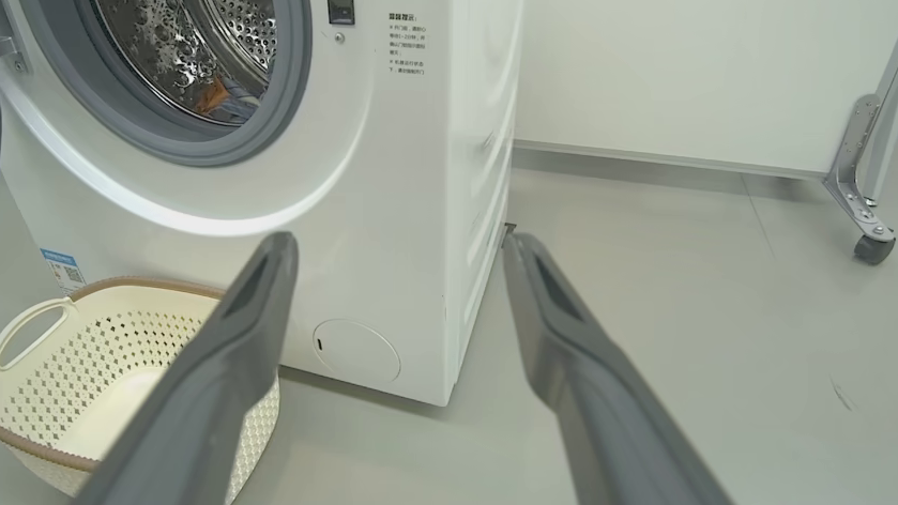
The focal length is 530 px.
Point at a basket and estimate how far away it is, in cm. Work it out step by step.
Position in the image: (54, 400)
Edge pixels: (11, 449), (138, 278)
Size in the image = sqrt((138 - 11)**2 + (449 - 278)**2) = 213 px
Physical size ~ 21.9 cm
Depth = focal length * physical size / size in the image = 530 * 21.9 / 213 = 54.5 cm
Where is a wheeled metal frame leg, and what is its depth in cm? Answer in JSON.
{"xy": [877, 236], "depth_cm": 75.2}
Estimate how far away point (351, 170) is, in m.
0.443
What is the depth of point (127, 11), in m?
0.603
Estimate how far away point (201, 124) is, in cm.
55.4
